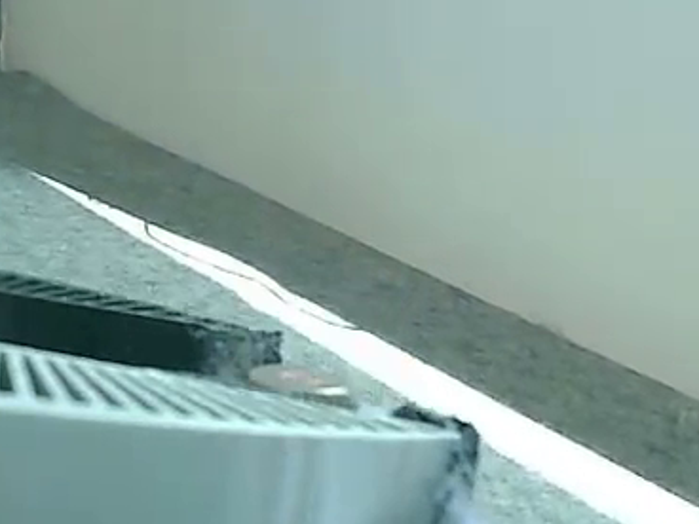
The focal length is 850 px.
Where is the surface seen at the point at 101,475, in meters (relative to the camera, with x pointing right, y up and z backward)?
(-0.021, -0.018, -0.071)

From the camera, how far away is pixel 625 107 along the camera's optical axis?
455 millimetres

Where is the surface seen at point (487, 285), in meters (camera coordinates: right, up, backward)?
(0.084, -0.015, -0.526)

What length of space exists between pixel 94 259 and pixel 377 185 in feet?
0.611

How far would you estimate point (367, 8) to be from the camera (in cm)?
53.1

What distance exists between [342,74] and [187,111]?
145 millimetres

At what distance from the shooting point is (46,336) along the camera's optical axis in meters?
0.131

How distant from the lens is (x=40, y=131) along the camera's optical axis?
63.5 cm

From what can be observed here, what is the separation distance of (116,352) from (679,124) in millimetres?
376

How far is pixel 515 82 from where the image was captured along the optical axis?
0.487 m

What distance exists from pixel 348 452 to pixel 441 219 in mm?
451

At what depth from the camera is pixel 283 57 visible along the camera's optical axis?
57.7 centimetres

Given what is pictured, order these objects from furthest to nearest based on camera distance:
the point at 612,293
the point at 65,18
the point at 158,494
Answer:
1. the point at 65,18
2. the point at 612,293
3. the point at 158,494

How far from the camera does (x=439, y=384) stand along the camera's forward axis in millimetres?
423

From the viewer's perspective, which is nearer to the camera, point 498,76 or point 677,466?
point 677,466

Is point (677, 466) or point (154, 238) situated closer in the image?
point (677, 466)

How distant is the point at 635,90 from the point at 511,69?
69 millimetres

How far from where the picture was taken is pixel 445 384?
424 mm

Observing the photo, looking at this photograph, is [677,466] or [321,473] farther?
[677,466]

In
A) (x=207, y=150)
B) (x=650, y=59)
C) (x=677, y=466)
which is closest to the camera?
(x=677, y=466)

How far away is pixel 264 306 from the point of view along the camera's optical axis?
0.460m

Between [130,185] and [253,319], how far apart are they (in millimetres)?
183

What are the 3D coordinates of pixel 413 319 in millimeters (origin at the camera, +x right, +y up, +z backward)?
(36, -33, -481)
